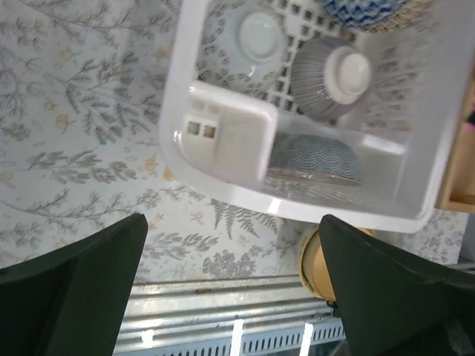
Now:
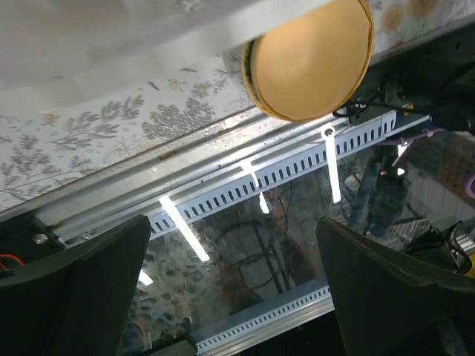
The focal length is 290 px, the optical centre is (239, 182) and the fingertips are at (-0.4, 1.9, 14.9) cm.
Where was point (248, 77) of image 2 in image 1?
[302, 254]
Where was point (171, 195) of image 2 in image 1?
[187, 330]
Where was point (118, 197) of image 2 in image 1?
[146, 315]
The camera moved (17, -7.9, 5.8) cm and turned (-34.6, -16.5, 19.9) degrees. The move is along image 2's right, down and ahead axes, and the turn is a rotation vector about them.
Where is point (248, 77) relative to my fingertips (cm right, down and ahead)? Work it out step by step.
In image 1: (302, 254)
Lens distortion: small
With the camera's turn undone = (302, 254) rotated by (34.6, 16.5, -19.9) degrees = (398, 23)
Disparity in x = 398 - 248 = 150 px
Pixels from centre = 398 - 239 = 159 px
Depth = (focal length × move right - pixels from centre × move ahead) / disparity = (290 × 17 - 159 × 5.8) / 150 = (4930 - 922.2) / 150 = 4007.8 / 150 = 26.7 cm
Right of the camera = (x - centre x) × depth / focal length = (248 - 239) × 26.7 / 290 = 0.8 cm
Down from the camera = (y - centre y) × depth / focal length = (77 - 182) × 26.7 / 290 = -9.7 cm
From the fingertips = (right, down, depth) - fingertips = (0.8, -9.7, 26.7) - (-0.4, 1.9, 14.9) = (1.2, -11.6, 11.8) cm
Is that point where the fingertips would close? no
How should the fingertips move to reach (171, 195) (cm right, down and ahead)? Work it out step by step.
In image 1: (187, 330)
Lens distortion: small
With the camera's turn undone = (187, 330) rotated by (34.6, 16.5, -19.9) degrees = (292, 140)
Disparity in x = 292 - 171 = 121 px
Pixels from centre = 292 - 239 = 53 px
Depth = (focal length × move right - pixels from centre × move ahead) / disparity = (290 × 17 - 53 × 5.8) / 121 = (4930 - 307.4) / 121 = 4622.6 / 121 = 38.2 cm
Right of the camera = (x - centre x) × depth / focal length = (171 - 239) × 38.2 / 290 = -9.0 cm
Down from the camera = (y - centre y) × depth / focal length = (195 - 182) × 38.2 / 290 = 1.7 cm
From the fingertips = (right, down, depth) - fingertips = (-9.0, 1.7, 38.2) - (-0.4, 1.9, 14.9) = (-8.6, -0.2, 23.3) cm
Is that point where the fingertips would close? no
